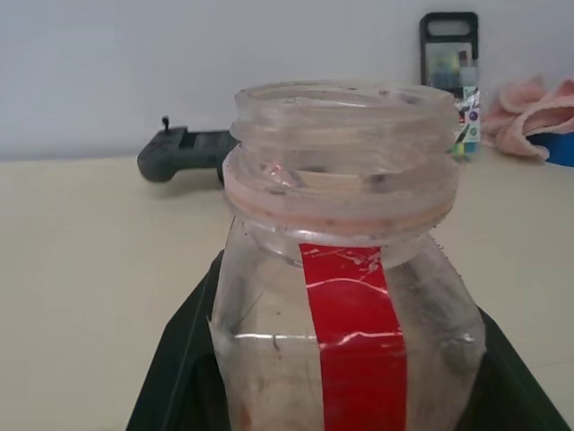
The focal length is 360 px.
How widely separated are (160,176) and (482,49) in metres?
0.48

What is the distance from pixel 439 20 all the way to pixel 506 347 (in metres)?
0.53

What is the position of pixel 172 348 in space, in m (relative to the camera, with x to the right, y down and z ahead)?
(-0.021, 0.025, 0.066)

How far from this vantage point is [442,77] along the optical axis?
47.4cm

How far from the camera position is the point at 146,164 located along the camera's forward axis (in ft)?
1.21

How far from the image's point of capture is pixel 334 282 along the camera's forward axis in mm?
60

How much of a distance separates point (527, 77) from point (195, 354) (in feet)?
2.14

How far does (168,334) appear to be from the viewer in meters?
0.07

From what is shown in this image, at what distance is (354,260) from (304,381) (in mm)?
23

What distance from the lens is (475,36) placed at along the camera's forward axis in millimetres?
483

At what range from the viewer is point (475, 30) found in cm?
48.3

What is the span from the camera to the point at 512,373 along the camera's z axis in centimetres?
6.3

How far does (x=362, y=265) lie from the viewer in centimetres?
6.1

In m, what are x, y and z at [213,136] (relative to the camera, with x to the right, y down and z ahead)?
(-0.088, -0.096, 0.427)

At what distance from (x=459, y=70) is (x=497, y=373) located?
1.676 ft

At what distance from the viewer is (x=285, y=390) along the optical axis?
62 mm

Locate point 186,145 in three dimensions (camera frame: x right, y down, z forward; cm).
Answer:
(-11.3, -8.1, 39.9)
